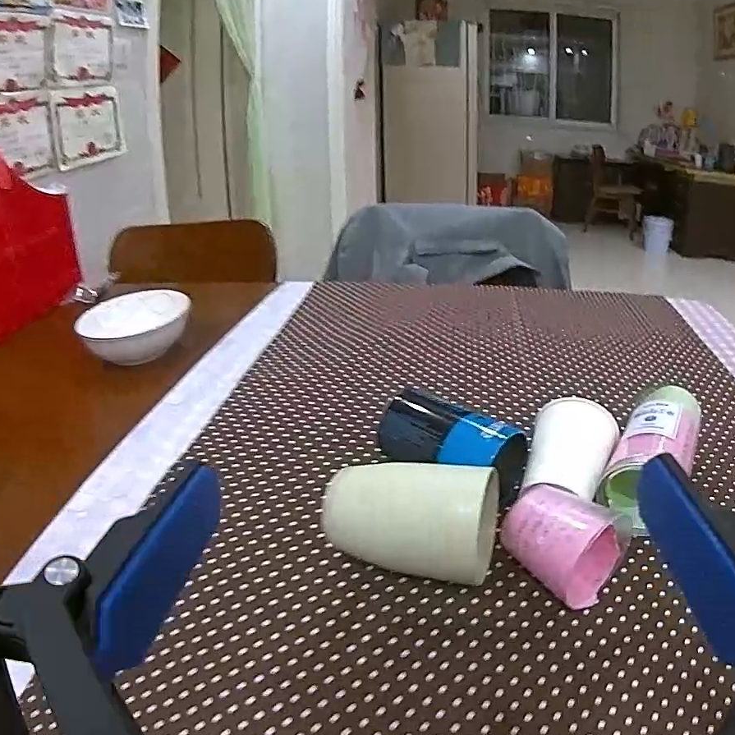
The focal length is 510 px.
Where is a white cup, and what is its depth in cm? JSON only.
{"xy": [567, 443], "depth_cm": 35.8}
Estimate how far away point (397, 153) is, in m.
3.814
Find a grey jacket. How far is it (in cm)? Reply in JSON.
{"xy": [448, 249], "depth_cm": 106.1}
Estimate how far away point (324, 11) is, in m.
2.059
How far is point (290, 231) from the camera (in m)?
2.451
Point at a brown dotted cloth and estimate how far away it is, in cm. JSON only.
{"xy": [390, 697], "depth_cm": 22.3}
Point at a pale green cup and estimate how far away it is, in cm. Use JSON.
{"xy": [411, 521], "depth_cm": 28.3}
